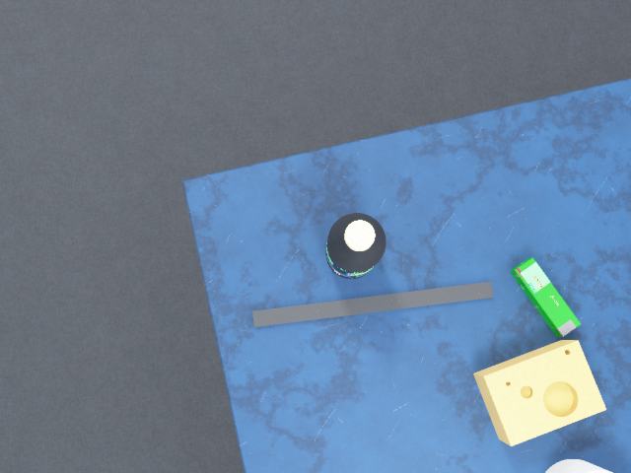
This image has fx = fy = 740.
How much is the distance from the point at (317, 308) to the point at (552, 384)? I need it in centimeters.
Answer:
29cm.
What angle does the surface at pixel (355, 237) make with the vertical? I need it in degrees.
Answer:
90 degrees.
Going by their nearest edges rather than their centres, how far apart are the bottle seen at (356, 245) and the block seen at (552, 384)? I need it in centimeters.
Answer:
18cm.
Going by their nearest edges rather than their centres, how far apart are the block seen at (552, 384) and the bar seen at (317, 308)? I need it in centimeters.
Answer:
8cm.
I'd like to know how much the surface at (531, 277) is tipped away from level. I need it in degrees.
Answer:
0 degrees.
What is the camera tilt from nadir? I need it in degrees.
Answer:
7 degrees.
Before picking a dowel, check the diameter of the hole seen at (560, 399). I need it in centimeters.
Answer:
4cm.
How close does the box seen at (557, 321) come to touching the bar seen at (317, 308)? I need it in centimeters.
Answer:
3cm.
